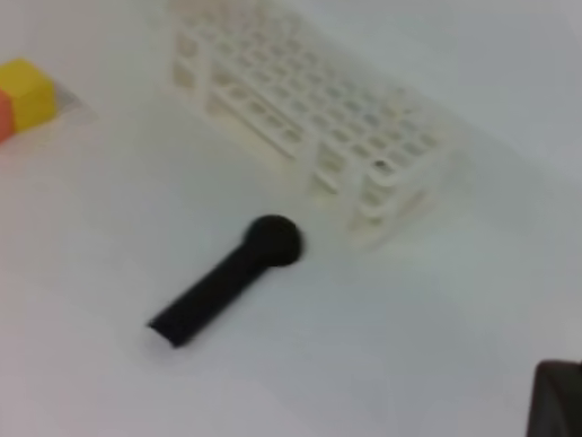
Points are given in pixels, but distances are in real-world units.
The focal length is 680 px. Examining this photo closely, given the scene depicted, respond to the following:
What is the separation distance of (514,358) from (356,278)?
0.120 m

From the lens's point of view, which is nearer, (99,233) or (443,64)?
(99,233)

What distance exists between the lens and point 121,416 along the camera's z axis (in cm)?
37.9

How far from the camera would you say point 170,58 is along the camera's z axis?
1.871 feet

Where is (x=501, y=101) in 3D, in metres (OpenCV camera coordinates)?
(0.193, -0.108, 0.632)

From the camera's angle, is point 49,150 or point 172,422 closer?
point 172,422

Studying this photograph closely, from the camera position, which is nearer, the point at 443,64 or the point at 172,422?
the point at 172,422

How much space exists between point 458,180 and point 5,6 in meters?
0.419

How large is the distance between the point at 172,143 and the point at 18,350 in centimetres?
20.9

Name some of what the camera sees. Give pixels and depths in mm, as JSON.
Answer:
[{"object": "test tube rack", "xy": [314, 112], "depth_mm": 506}, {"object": "black stick", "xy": [229, 279], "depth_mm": 451}]

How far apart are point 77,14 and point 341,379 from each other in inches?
16.17

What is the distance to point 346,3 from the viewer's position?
663mm

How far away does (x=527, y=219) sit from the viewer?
0.576 m

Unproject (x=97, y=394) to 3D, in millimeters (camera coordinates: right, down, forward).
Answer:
(-108, 98, 384)

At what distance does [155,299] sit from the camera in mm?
436

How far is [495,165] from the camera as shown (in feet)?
2.038

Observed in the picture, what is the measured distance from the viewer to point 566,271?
21.30 inches

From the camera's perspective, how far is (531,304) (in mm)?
505
